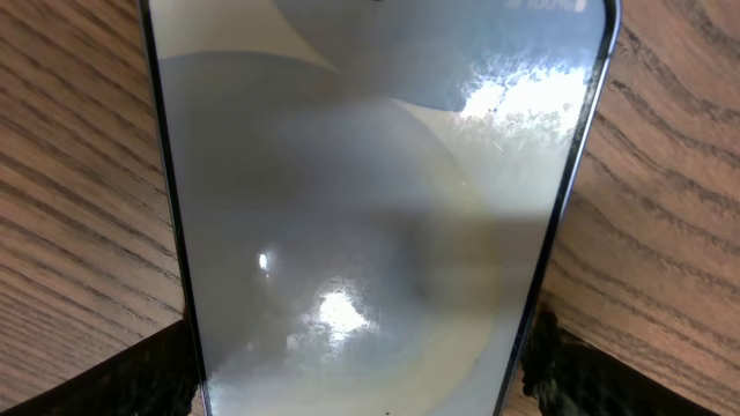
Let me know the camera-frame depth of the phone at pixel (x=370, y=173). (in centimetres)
7.4 centimetres
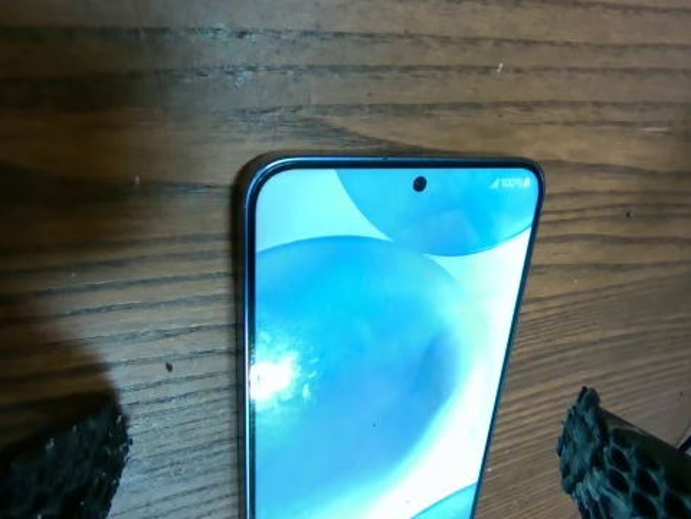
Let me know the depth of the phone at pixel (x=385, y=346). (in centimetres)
11.1 centimetres
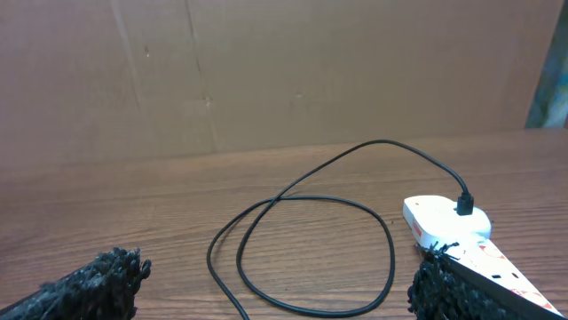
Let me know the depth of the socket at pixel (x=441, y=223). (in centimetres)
29.3 centimetres
